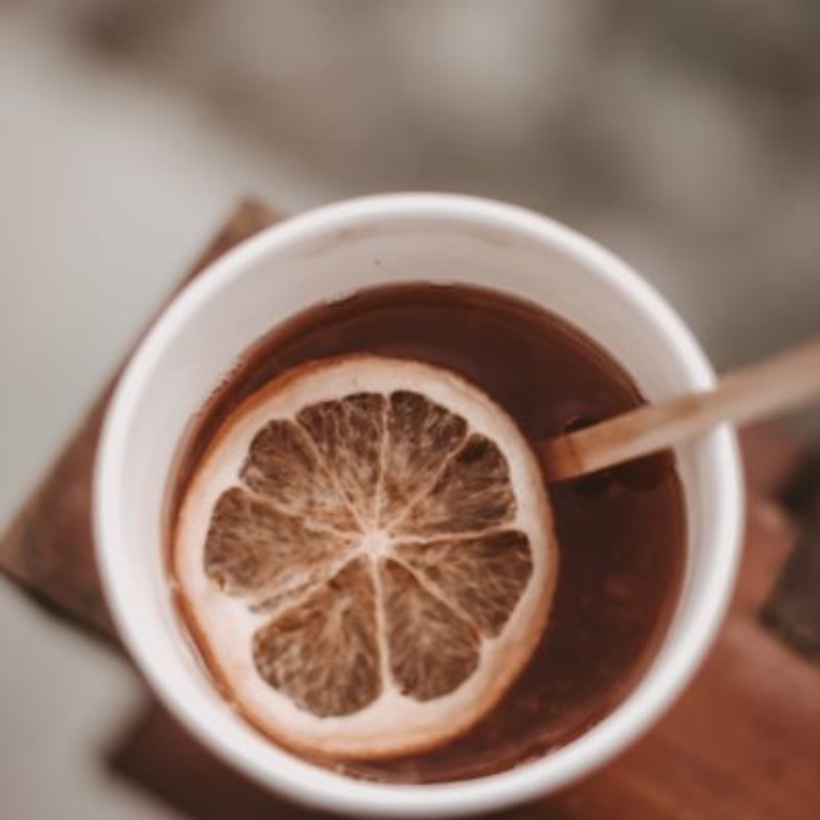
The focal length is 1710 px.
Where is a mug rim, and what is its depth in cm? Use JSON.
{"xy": [529, 771], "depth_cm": 21.3}
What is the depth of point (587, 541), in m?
0.259
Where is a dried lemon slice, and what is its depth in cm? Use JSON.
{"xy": [367, 555], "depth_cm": 24.8}
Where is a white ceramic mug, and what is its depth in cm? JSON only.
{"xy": [330, 276], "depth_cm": 24.0}
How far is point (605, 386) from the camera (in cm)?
25.4
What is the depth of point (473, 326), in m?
0.258
